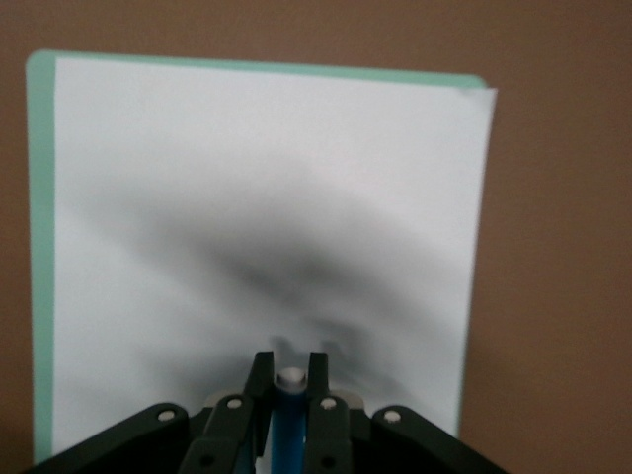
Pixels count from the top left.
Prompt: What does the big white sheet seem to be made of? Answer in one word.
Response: Paper

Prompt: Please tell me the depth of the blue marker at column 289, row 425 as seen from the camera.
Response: It's roughly 14.5 centimetres from the lens.

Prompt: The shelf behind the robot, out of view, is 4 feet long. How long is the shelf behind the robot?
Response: 4 feet long

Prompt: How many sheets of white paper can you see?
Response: There is one sheet of white paper.

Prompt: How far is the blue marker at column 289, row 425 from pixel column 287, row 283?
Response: Around 6.8 centimetres, point to point.

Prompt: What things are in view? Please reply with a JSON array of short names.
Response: ["white sheet", "green board or mat", "brown surface", "black gripper", "blue cylindrical object"]

